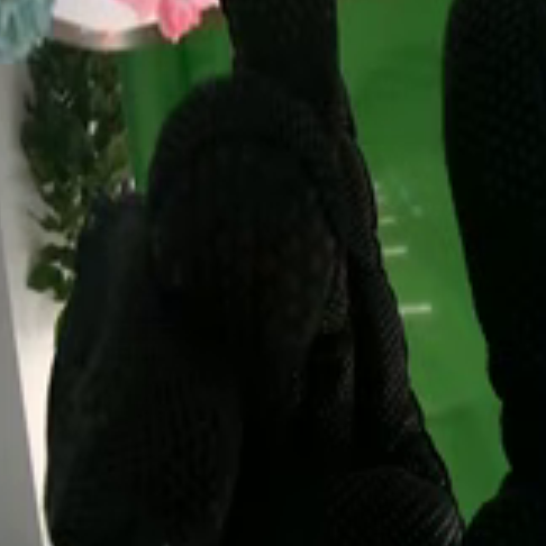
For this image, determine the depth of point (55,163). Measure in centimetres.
255.1 centimetres
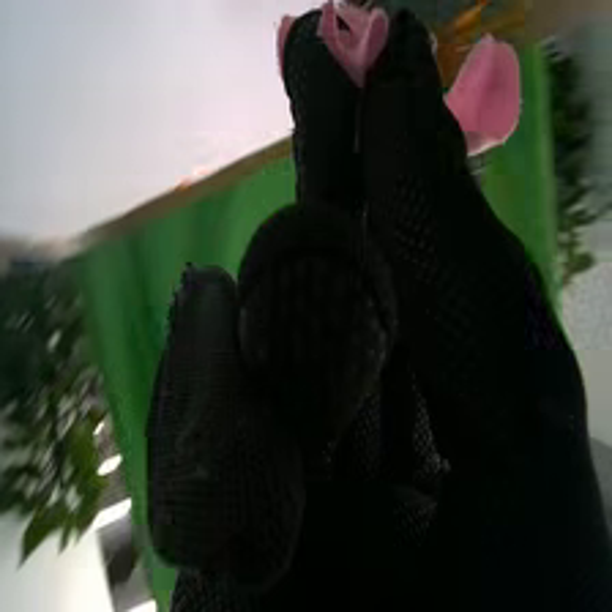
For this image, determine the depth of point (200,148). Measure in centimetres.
27.2 centimetres
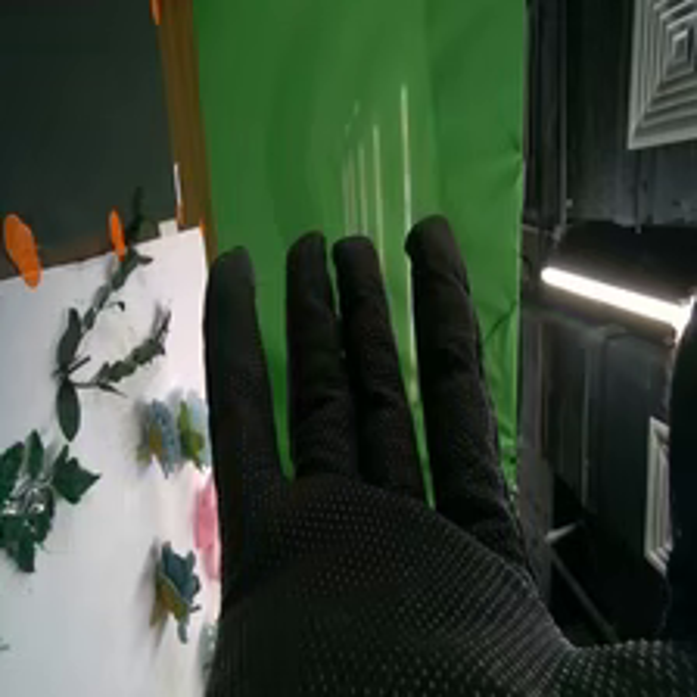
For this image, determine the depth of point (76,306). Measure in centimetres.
22.4 centimetres
